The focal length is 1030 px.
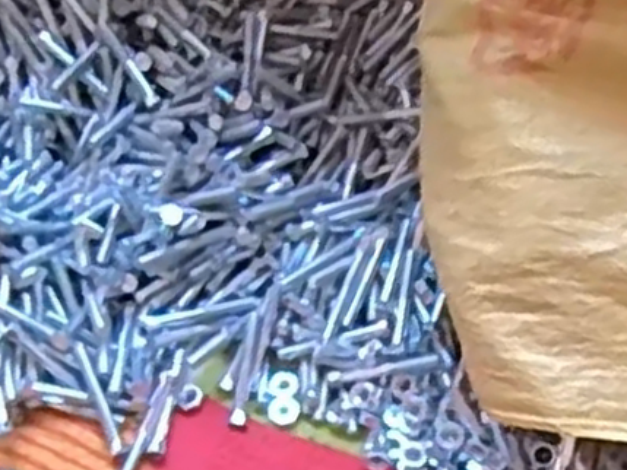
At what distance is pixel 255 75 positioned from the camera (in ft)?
1.881

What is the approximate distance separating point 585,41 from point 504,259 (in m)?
0.096

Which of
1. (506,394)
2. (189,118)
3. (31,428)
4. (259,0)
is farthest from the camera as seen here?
(259,0)

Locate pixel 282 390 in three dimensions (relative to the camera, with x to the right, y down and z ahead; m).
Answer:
(-0.015, 0.079, 0.515)

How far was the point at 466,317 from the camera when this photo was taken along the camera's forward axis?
0.441 m

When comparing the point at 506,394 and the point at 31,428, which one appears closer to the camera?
the point at 506,394

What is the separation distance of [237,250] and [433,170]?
0.410 ft

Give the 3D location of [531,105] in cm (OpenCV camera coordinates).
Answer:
(9.2, -5.5, 43.8)

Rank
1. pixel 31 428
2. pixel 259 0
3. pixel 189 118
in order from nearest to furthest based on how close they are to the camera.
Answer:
pixel 31 428 → pixel 189 118 → pixel 259 0

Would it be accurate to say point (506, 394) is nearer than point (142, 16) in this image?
Yes

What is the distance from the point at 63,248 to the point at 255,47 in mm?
157

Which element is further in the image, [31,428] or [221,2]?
[221,2]

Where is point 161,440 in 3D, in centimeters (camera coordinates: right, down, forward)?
(-7.4, 10.0, 49.4)

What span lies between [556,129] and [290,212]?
6.32 inches

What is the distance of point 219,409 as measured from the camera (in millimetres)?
509

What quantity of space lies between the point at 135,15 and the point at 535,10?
0.783ft

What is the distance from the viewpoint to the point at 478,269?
0.438 meters

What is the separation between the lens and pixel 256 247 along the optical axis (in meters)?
0.540

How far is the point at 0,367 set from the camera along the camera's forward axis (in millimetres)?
496

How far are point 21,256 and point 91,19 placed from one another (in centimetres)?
14.4

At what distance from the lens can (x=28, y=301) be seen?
0.517 meters

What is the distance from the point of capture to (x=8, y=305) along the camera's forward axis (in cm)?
49.9

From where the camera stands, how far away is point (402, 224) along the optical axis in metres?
0.537
